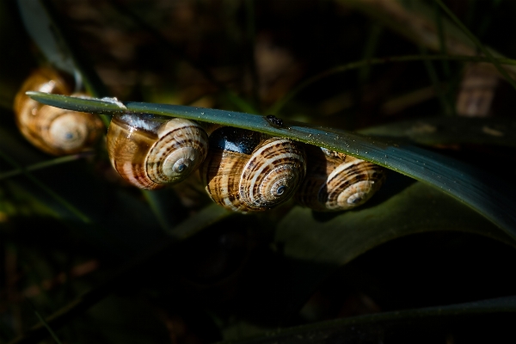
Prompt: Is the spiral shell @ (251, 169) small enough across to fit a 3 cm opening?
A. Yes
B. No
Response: A

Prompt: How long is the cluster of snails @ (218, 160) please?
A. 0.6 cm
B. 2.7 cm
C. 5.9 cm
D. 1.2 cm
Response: C

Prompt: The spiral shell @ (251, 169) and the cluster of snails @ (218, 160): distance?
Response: 0.6 cm

